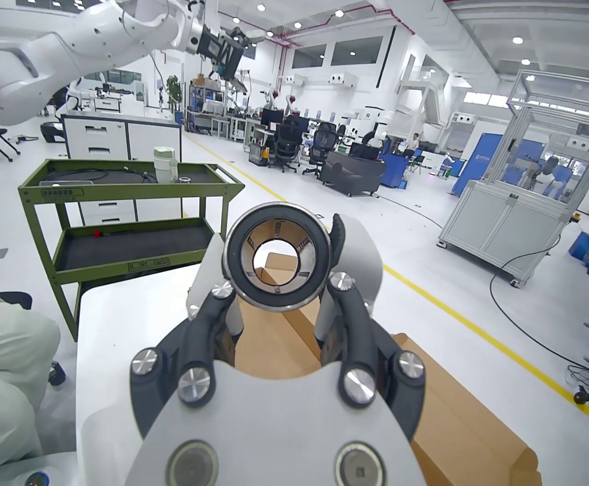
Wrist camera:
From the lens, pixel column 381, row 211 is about 11ft away.
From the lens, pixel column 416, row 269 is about 7ft away.
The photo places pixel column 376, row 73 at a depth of 21ft.
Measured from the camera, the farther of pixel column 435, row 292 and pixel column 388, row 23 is pixel column 388, row 23.
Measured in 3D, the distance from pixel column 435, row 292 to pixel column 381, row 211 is 6ft.
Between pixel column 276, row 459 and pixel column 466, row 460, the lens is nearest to pixel column 276, row 459.
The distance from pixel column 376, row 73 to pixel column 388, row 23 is 4ft.
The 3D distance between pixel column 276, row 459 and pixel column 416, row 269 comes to 8ft.
